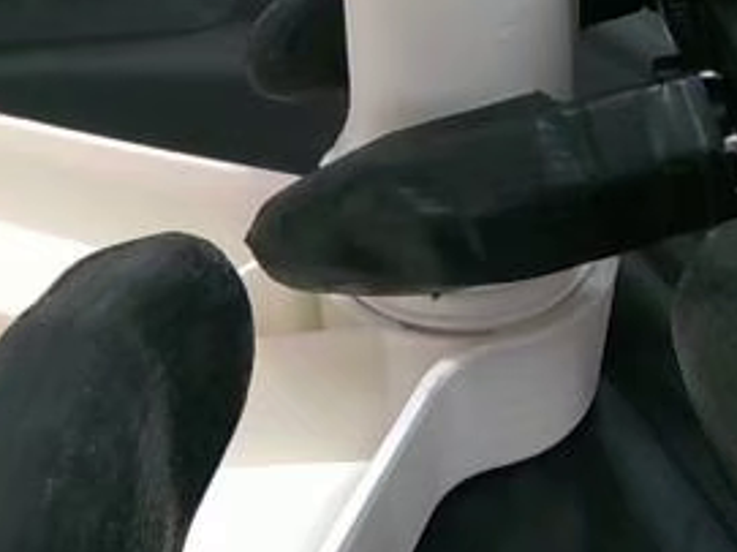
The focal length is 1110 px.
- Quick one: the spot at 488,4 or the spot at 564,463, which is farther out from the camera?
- Comparing the spot at 564,463 with the spot at 488,4, the object at greater depth is the spot at 564,463.
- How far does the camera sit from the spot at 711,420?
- The depth of the spot at 711,420 is 9.7cm.
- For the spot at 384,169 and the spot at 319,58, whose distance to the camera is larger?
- Of the spot at 384,169 and the spot at 319,58, the one sitting further away is the spot at 319,58.
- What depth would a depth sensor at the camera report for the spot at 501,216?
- The spot at 501,216 lies at roughly 15.0cm from the camera.
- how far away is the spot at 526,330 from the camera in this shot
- The distance from the camera to the spot at 526,330 is 18.5cm.
